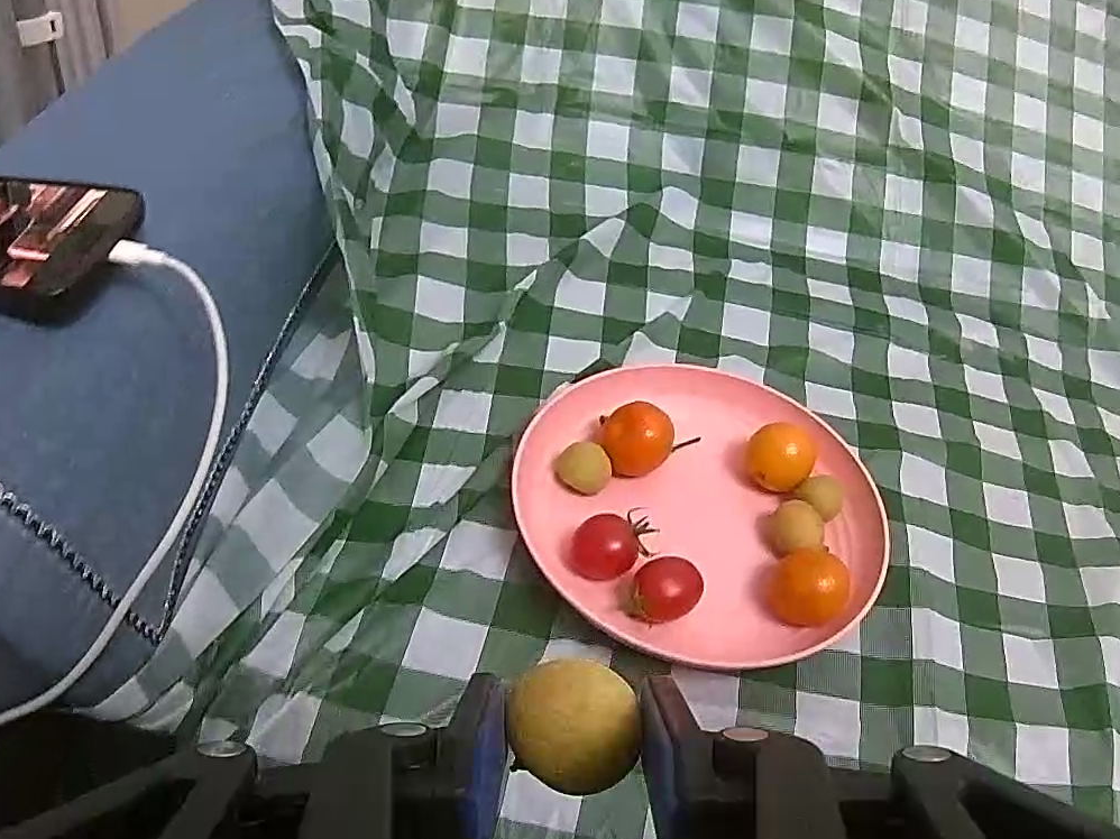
Going by the picture, should the phone be shifted left or right to make it less off-centre?
Answer: Right.
If I add a logo on one half, which half makes it overlap the phone, right or left?
Answer: Left.
